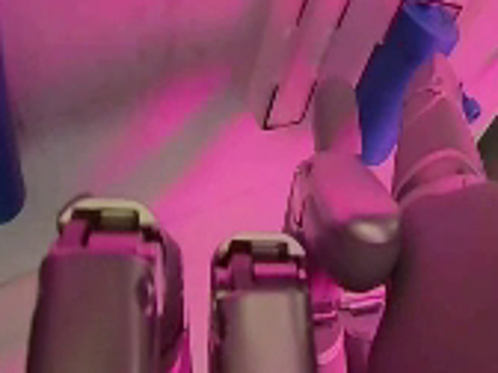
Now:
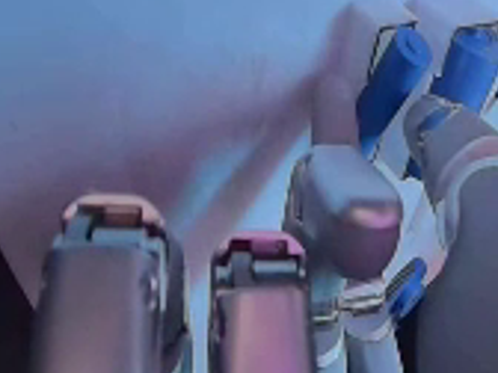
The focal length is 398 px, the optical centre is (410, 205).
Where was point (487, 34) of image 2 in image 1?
[442, 13]
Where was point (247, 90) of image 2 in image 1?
[166, 7]
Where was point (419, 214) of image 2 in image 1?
hidden
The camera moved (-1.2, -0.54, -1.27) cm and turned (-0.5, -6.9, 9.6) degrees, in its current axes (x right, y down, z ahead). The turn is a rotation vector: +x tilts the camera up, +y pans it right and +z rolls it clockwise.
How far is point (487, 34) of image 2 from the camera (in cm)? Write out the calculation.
In image 1: (442, 13)
Lens distortion: too large to triangulate
Estimated depth ≈ 15.5 cm
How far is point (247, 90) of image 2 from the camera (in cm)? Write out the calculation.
In image 1: (166, 7)
Lens distortion: too large to triangulate
Estimated depth ≈ 10.9 cm
